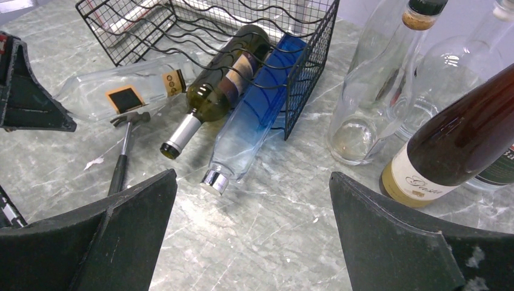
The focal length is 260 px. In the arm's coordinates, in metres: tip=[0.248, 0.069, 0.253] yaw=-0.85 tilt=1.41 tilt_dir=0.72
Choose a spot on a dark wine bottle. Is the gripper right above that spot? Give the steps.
Dark wine bottle: at (465, 137)
Spot straight below the gripper: (262, 249)
Gap right in the image ≈ 0.197 m
Gap up in the image ≈ 0.071 m
Image right, in the arm's axes = (cos(yaw), sin(yaw)) = (cos(-0.85), sin(-0.85)) = (0.660, -0.751)
Image up, in the arm's axes = (-sin(yaw), cos(yaw)) = (0.751, 0.660)
Move = gap right × image right + gap up × image up = 0.197 × (0.660, -0.751) + 0.071 × (0.751, 0.660) = (0.183, -0.101) m
New position = tip + move = (0.248, 0.069) + (0.183, -0.101) = (0.431, -0.032) m
Distance to move = √(0.183² + (-0.101)²) = 0.209 m
Lined up (within 0.02 m)? 0.209 ≥ 0.02, so no
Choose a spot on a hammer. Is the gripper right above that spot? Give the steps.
Hammer: at (116, 181)
Spot straight below the gripper: (262, 249)
Gap right in the image ≈ -0.228 m
Gap up in the image ≈ 0.098 m
Image right, in the arm's axes = (cos(yaw), sin(yaw)) = (cos(-0.85), sin(-0.85)) = (0.660, -0.751)
Image up, in the arm's axes = (-sin(yaw), cos(yaw)) = (0.751, 0.660)
Move = gap right × image right + gap up × image up = -0.228 × (0.660, -0.751) + 0.098 × (0.751, 0.660) = (-0.077, 0.236) m
New position = tip + move = (0.248, 0.069) + (-0.077, 0.236) = (0.171, 0.305) m
Distance to move = √((-0.077)² + 0.236²) = 0.248 m
Lined up (within 0.02 m)? 0.248 ≥ 0.02, so no
